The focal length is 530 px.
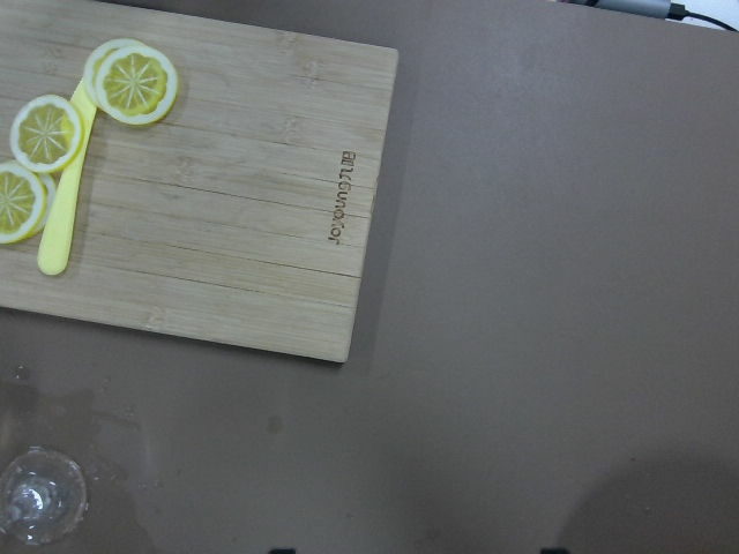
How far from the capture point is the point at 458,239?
413 mm

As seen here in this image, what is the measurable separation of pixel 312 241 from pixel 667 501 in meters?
0.33

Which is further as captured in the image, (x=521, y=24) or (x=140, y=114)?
(x=521, y=24)

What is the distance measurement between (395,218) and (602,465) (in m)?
0.24

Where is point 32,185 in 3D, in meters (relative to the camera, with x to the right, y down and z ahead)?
(-0.247, -0.066, 0.389)

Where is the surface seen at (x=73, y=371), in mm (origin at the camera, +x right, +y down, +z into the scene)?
(-227, 73, 406)

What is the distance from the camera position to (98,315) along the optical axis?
392 millimetres

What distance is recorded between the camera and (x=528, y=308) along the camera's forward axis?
41.0 cm

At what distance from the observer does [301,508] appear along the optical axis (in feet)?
1.32

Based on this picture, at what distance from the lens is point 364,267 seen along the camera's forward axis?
0.41 m

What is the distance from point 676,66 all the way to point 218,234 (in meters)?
0.38

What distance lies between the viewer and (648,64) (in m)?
0.42

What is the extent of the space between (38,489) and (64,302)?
144 millimetres

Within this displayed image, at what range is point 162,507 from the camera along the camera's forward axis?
0.40 meters

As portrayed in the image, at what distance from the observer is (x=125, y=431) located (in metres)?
0.40

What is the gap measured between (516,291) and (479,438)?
0.377 ft

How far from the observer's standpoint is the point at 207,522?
400 mm

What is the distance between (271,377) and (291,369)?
0.02m

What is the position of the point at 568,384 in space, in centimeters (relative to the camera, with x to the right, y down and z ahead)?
(15.1, 8.4, 40.7)

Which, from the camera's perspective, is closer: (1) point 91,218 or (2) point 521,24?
(1) point 91,218
